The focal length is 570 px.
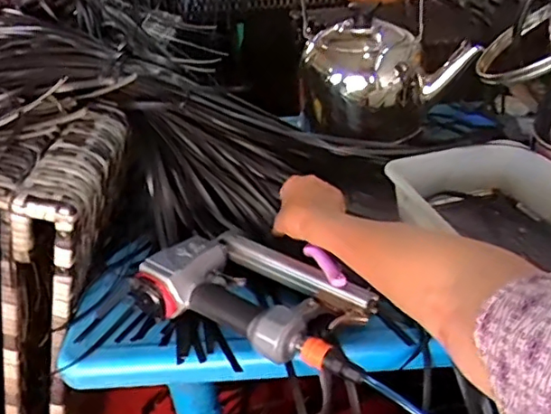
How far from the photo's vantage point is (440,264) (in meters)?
0.466

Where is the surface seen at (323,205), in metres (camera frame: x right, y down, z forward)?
(0.056, -0.002, 0.661)

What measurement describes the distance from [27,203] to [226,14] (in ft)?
4.130

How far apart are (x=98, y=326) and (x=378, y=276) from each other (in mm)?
329

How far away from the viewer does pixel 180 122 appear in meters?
0.772

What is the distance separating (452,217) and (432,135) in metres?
0.237

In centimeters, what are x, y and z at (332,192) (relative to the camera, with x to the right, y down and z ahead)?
(7.1, -1.7, 70.3)

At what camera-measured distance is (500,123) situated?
3.118 ft

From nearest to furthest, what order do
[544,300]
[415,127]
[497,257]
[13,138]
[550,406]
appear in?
[550,406], [544,300], [497,257], [13,138], [415,127]

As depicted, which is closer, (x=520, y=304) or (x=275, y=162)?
(x=520, y=304)

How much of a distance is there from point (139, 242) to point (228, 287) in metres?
0.159

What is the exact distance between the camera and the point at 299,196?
0.683 m

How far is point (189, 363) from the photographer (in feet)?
1.969

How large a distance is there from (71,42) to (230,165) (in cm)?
27.2

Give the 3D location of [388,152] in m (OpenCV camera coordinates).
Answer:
(0.161, -0.077, 0.809)

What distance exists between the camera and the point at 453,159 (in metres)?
0.779

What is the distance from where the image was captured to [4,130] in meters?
0.671

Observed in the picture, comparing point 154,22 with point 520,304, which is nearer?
point 520,304

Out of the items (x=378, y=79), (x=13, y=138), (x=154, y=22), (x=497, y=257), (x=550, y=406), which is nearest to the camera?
(x=550, y=406)

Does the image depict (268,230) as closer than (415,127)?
Yes

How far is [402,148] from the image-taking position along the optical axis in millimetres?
815

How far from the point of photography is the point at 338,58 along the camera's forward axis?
897 mm

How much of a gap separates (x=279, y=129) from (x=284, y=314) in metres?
0.304
